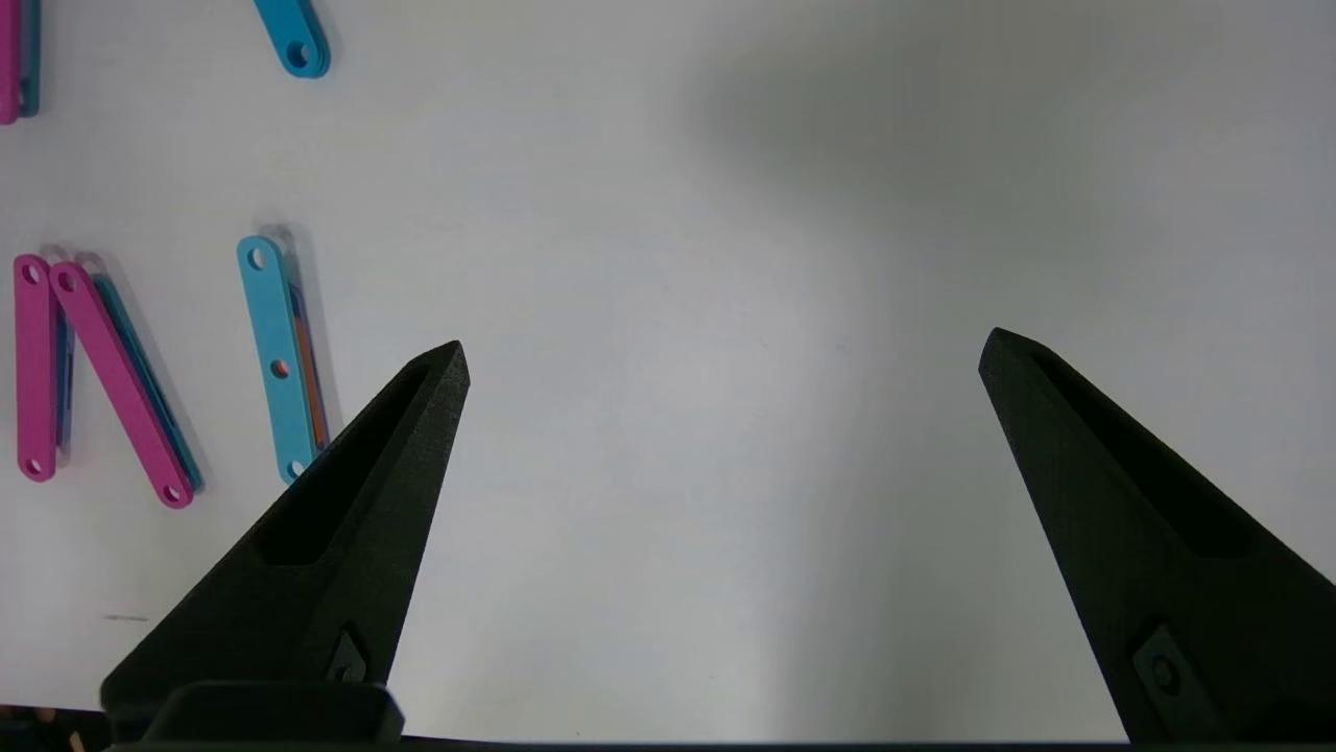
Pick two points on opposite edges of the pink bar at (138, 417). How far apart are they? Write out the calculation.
Actual size ≈ 12.8 cm
Edge pixels: (60, 263), (184, 506)
Size in pixels = √((184 - 60)² + (506 - 263)²) = 273 px
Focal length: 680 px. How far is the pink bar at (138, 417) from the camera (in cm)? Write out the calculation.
Distance from the camera = focal length × actual size / size in pixels = 680 × 12.8 / 273 = 31.9 cm
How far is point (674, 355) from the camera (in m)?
0.278
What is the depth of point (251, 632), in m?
0.069
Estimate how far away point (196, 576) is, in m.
0.375
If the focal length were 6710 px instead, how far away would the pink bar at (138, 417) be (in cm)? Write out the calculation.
Distance from the camera = focal length × actual size / size in pixels = 6710 × 12.8 / 273 = 314.6 cm
